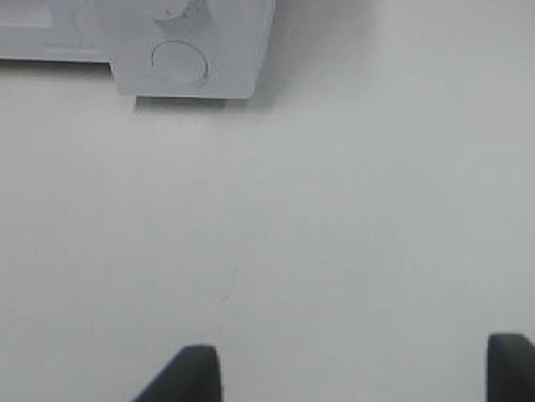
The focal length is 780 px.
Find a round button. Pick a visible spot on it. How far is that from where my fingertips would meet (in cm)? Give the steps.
Where the fingertips would meet: at (346, 392), depth ≈ 12.0 cm
Round button: at (179, 61), depth ≈ 49.9 cm
Ahead = object depth − fingertip depth = 49.9 − 12.0 = 37.9 cm
Right of the fingertips ≈ -10.6 cm
Down from the fingertips ≈ -11.2 cm
Distance = √(ahead² + right² + down²) = √(37.9² + (-10.6)² + (-11.2)²) = 40.9 cm
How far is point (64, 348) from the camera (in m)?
0.407
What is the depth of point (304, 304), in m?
0.423
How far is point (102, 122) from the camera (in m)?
0.526
